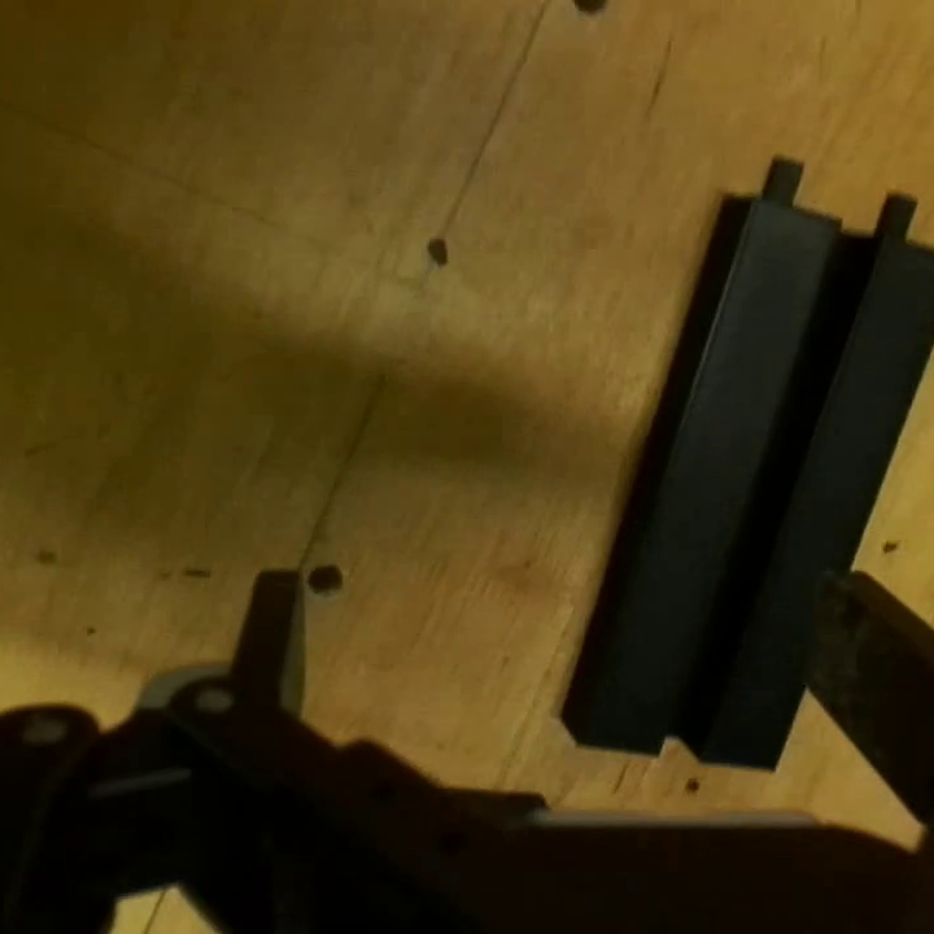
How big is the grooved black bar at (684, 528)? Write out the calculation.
True size ≈ 16.5 cm
Edge pixels: (615, 746), (800, 171)
Size in pixels = √((800 − 615)² + (746 − 171)²) = 604 px
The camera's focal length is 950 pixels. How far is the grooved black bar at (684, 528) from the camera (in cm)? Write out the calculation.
Distance from the camera = focal length × true size / size in pixels = 950 × 16.5 / 604 = 26.0 cm
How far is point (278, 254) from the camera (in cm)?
22.9
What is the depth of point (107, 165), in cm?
21.7
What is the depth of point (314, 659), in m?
0.258
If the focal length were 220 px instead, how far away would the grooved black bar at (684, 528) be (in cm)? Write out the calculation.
Distance from the camera = focal length × true size / size in pixels = 220 × 16.5 / 604 = 6.0 cm
